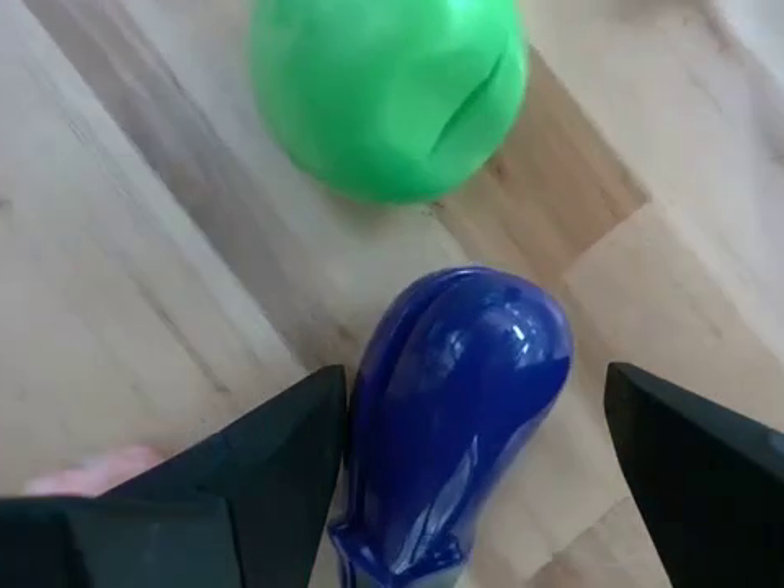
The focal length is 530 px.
<question>Could you tell me how far to the left or right the adjacent green toy pepper is from the fingers, in inches?</question>
<answer>Left by 0.7 inches</answer>
<question>If I want the jaws centered on the adjacent green toy pepper vertically in the wrist view, how far up or down do I go?
a: down by 2.3 inches
b: up by 2.3 inches</question>
<answer>b</answer>
<question>How far does the glossy blue-purple toy eggplant sit from the gripper fingertips?
a: 0.8 inches
b: 0.4 inches</question>
<answer>a</answer>
